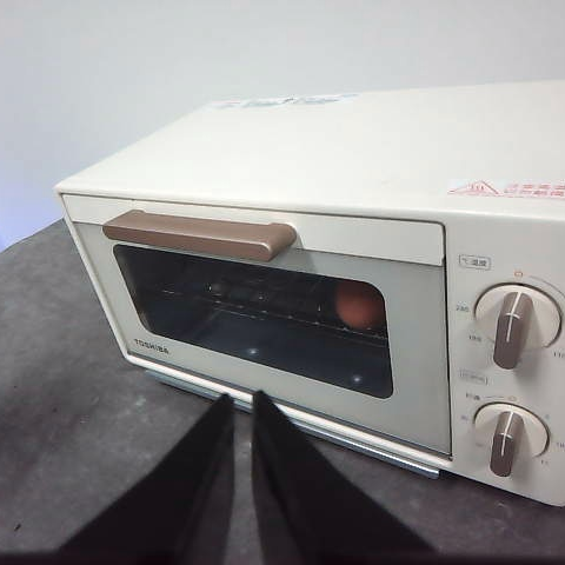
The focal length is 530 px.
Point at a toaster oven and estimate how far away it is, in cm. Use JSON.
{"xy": [384, 259], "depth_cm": 27.6}
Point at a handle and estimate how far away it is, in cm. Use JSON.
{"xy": [258, 241], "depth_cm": 28.5}
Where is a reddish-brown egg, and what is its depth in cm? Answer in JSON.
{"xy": [360, 303], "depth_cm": 31.7}
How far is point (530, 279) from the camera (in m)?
0.235
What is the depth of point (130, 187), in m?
0.367
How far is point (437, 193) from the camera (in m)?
0.257
